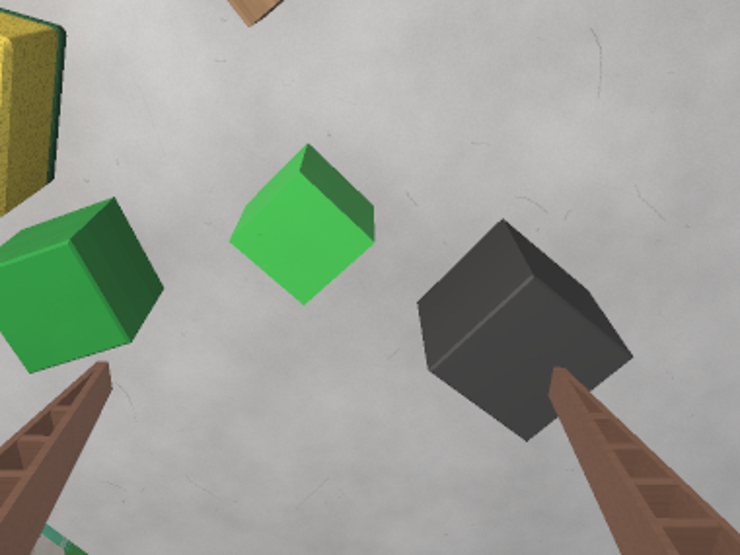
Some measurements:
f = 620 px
### Would you say the point at <222, 522> is behind the point at <719, 106>, depth-wise, from the camera's view?
Options: No | Yes
Yes

### Looking at this photo, what's the depth of the cube seen at <306, 226>?
Options: 2.2cm | 9.8cm | 4.7cm | 20.8cm
20.8cm

### depth from camera for the point at <522, 550>
Options: 33.2cm | 52.3cm
33.2cm

### Check if the point at <12, 232> is closer to camera than the point at <481, 497>.
Options: Yes | No
Yes

### I want to know how far the point at <41, 388> is from the camera.
Options: 14.6cm | 28.2cm | 7.5cm
28.2cm

### So how far away from us is the point at <269, 388> in this picture?
Options: 13.2cm | 6.1cm | 28.3cm
28.3cm

